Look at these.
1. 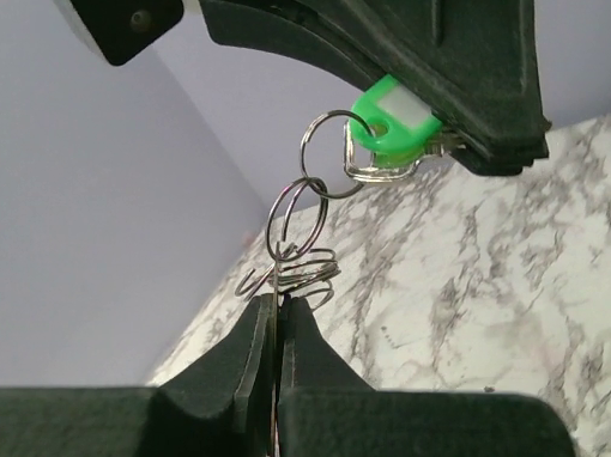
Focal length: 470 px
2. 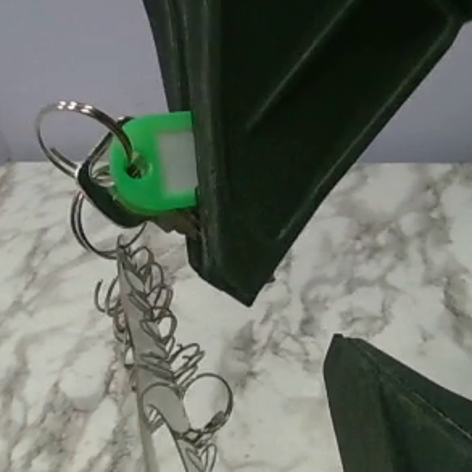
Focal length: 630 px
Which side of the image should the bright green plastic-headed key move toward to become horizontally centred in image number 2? right
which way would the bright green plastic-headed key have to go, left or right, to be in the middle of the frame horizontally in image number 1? left
